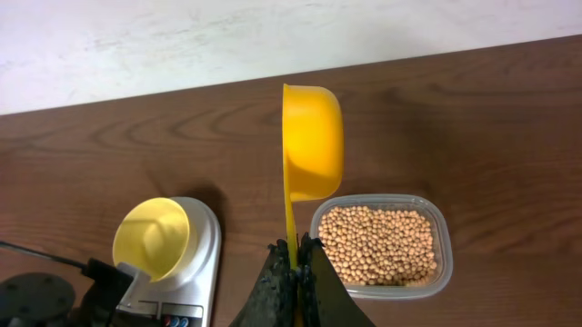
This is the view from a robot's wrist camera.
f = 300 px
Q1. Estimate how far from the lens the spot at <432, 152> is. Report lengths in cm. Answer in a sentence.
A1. The estimated depth of the spot at <432, 152> from the camera is 45.7 cm.

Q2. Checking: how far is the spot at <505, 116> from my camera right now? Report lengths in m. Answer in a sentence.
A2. The camera is separated from the spot at <505, 116> by 0.456 m.

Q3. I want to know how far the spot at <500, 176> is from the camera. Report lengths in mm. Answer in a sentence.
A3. The z-distance from the camera to the spot at <500, 176> is 418 mm.

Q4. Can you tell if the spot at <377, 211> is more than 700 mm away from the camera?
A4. No

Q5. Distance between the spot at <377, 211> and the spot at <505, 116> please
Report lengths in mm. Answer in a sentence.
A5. The distance from the spot at <377, 211> to the spot at <505, 116> is 269 mm.

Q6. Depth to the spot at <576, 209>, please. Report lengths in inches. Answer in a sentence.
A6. From the viewpoint of this photo, the spot at <576, 209> is 15.0 in away.

